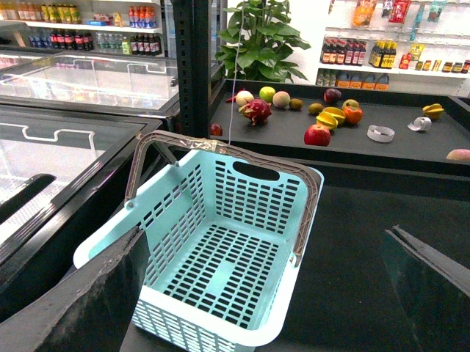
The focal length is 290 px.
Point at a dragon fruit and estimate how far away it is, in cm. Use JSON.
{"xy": [257, 110], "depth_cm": 123.1}
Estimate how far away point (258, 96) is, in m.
1.555
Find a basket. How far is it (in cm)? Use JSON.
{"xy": [228, 230], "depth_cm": 70.3}
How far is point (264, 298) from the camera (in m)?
0.555
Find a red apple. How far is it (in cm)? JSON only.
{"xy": [317, 135], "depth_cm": 108.0}
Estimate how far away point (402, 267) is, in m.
0.090
